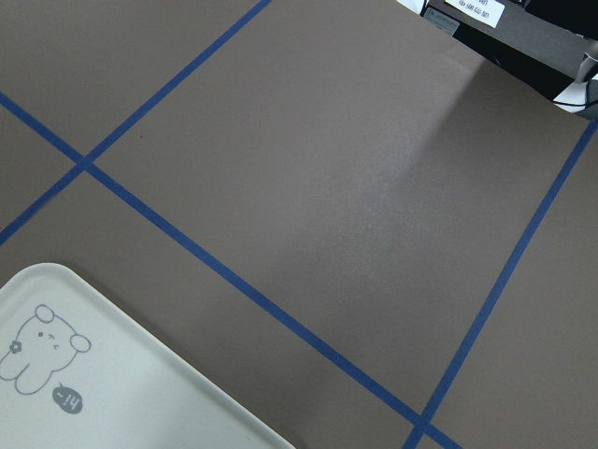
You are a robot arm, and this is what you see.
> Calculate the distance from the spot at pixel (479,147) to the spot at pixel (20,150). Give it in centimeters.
47.6 centimeters
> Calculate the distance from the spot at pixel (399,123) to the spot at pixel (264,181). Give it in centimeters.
16.7 centimeters
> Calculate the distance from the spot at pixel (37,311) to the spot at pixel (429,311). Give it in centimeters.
35.1 centimeters
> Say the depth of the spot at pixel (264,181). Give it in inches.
17.2 inches
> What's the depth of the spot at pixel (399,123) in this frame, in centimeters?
47.9 centimeters
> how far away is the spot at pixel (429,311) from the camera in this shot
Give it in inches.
16.2 inches
